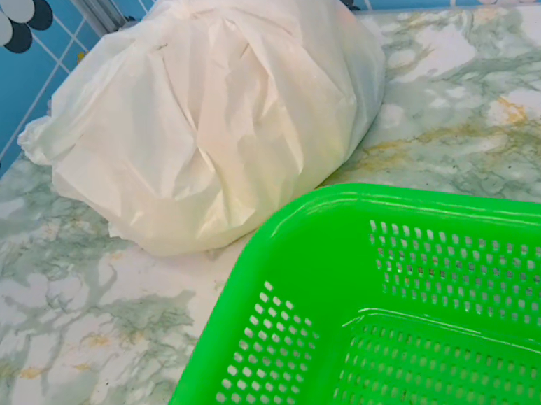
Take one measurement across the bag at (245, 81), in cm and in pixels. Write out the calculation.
True span ~ 26.1 cm
Opposite edges: (93, 210), (341, 1)
Span in the image = sqrt((341 - 93)**2 + (210 - 1)**2) = 324 px
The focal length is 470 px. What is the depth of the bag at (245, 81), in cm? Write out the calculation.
Depth = focal length * true span / span in the image = 470 * 26.1 / 324 = 37.9 cm
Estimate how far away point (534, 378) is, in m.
0.283
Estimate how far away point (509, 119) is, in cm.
39.9
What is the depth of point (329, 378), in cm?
32.7
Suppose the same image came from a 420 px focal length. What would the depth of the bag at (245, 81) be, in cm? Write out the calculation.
Depth = focal length * true span / span in the image = 420 * 26.1 / 324 = 33.8 cm
